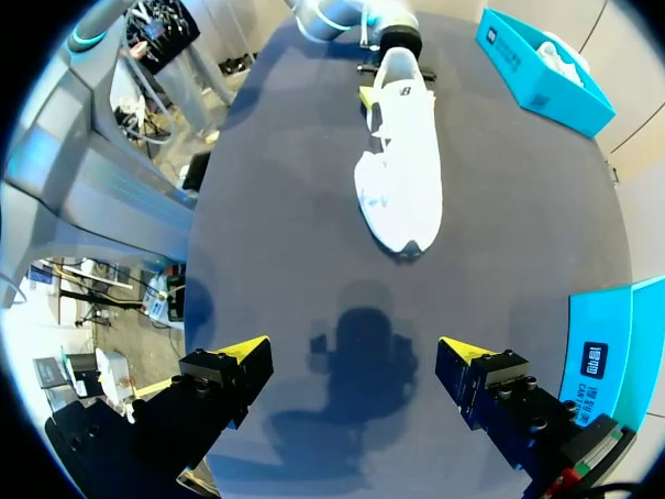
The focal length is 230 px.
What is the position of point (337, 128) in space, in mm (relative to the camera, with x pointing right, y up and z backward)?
(5, 202, -347)

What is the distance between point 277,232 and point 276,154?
0.138 meters

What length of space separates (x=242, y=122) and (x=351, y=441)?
58.0 centimetres

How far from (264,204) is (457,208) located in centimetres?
28.2

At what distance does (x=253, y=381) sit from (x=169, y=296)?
100.7 cm

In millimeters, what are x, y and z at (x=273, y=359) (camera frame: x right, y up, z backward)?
(-84, -150, -284)

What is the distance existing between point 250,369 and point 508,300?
1.059 feet

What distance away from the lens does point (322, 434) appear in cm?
24.9

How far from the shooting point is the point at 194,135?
1.516 m

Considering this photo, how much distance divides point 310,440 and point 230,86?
2.425 m

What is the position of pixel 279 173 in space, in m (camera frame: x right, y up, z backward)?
(-0.084, 0.120, -0.344)

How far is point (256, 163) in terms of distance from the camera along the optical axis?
1.171 feet

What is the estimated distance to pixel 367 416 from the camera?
0.812 feet

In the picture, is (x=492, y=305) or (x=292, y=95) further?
(x=292, y=95)

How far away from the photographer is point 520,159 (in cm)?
28.6

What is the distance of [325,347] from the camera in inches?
10.92

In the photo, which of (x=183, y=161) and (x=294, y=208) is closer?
(x=294, y=208)

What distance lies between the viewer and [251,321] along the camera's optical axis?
0.985ft

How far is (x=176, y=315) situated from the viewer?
79.2 cm

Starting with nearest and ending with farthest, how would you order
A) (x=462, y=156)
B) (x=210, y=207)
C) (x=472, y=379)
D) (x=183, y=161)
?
(x=472, y=379)
(x=462, y=156)
(x=210, y=207)
(x=183, y=161)

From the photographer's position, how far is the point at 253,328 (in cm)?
29.8

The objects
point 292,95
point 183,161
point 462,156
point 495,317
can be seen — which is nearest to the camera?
point 495,317

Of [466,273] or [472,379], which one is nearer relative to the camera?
[472,379]
